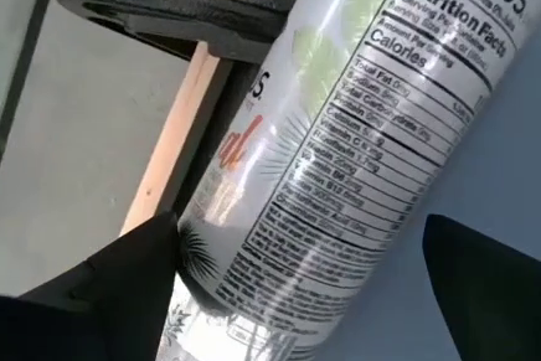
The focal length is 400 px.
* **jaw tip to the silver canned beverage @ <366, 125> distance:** 1.5 inches
